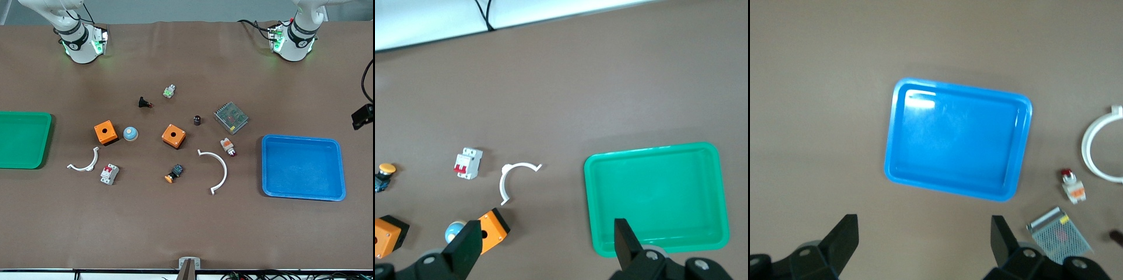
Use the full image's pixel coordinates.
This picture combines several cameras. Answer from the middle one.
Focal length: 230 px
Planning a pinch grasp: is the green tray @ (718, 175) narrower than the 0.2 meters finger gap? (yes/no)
no
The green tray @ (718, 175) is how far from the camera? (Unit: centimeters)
about 54.4 centimeters
